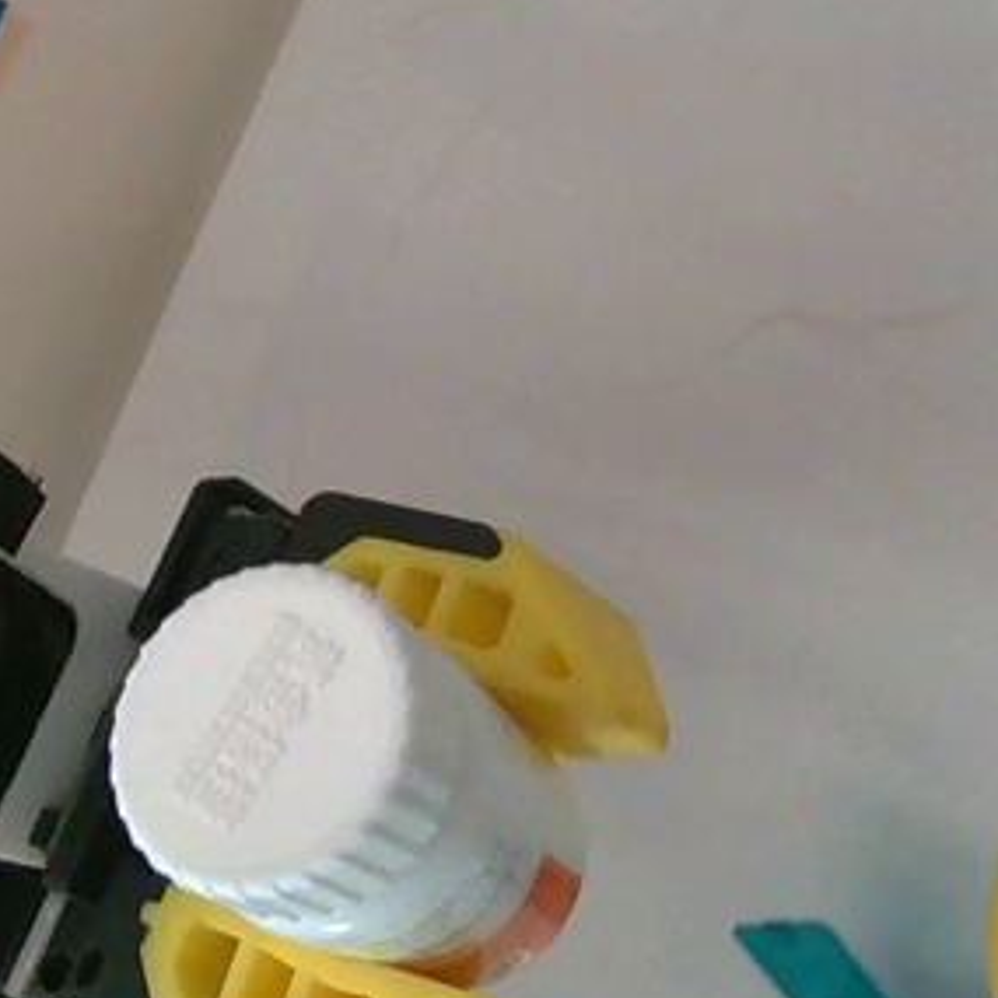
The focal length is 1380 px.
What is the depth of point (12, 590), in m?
0.21
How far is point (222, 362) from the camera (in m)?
0.73
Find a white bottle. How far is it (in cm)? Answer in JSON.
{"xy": [320, 775], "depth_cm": 15.9}
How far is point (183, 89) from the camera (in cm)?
84.9
